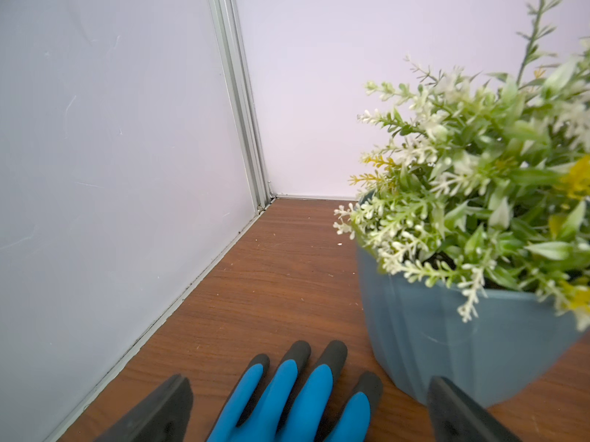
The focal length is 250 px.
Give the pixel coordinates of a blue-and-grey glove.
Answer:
[296,390]

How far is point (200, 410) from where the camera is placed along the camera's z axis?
0.189 metres

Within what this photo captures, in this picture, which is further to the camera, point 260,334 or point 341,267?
point 341,267

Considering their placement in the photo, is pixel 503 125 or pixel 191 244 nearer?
pixel 503 125

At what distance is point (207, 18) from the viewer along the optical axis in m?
0.398

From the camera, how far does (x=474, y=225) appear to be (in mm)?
101

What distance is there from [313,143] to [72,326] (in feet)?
1.407

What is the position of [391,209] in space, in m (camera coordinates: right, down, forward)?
(0.047, -0.005, 0.118)

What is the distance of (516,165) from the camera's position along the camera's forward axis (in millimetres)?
92

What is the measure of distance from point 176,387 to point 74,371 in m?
0.244

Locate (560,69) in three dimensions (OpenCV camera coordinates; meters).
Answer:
(0.095, -0.051, 0.088)

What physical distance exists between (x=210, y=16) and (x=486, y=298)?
486mm

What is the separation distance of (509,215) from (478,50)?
375 mm

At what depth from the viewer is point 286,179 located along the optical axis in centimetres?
55.4

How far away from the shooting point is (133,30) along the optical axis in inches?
11.68

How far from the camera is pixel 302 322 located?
0.827ft

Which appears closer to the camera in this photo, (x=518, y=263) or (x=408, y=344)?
(x=518, y=263)

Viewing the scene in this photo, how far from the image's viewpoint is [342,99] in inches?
17.35

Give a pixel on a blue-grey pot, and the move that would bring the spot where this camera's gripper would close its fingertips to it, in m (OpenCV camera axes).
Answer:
(468,344), offset (0.081, 0.000, 0.022)
